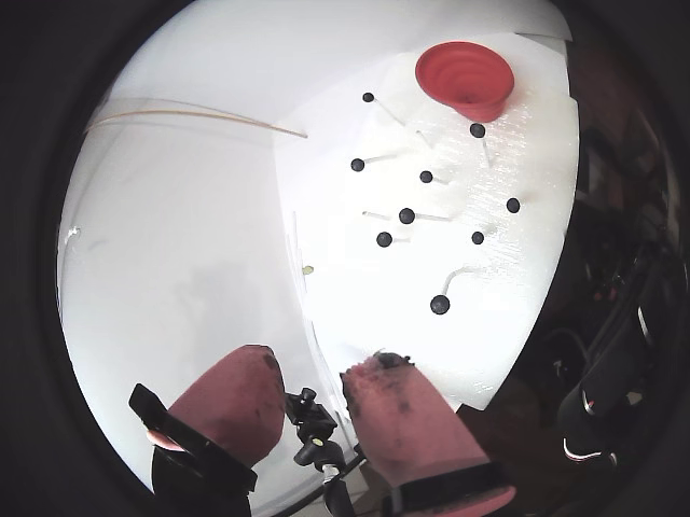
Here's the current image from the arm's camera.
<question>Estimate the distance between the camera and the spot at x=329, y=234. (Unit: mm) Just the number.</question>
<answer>182</answer>
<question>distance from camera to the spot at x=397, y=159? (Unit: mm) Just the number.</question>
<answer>185</answer>
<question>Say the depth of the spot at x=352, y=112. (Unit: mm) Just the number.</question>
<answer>189</answer>
